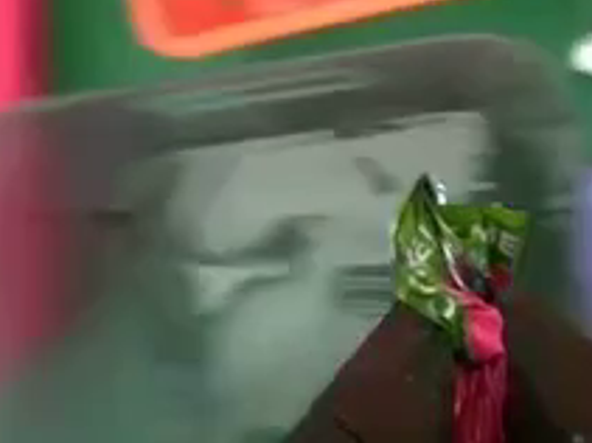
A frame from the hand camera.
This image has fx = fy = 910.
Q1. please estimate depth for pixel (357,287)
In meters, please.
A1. About 0.258 m

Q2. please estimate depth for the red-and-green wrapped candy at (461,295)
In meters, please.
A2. About 0.099 m

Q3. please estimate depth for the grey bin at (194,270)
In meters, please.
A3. About 0.269 m

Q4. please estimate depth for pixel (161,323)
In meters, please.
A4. About 0.273 m

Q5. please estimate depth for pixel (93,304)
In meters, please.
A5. About 0.264 m

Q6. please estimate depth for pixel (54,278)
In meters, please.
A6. About 0.244 m

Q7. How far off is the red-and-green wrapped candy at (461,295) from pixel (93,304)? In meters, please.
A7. About 0.183 m

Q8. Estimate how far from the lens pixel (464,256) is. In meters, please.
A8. About 0.104 m

